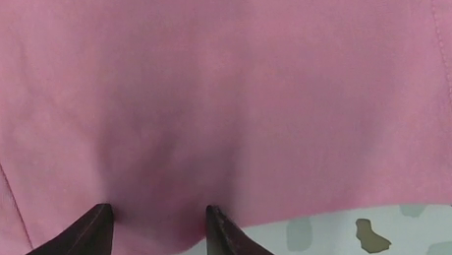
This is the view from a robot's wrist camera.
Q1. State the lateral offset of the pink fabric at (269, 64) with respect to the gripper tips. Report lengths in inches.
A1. right 1.5 inches

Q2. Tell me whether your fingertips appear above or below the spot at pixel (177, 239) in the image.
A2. above

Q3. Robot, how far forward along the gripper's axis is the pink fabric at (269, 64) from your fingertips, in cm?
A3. 2.4 centimeters

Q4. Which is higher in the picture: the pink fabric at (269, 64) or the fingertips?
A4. the pink fabric at (269, 64)

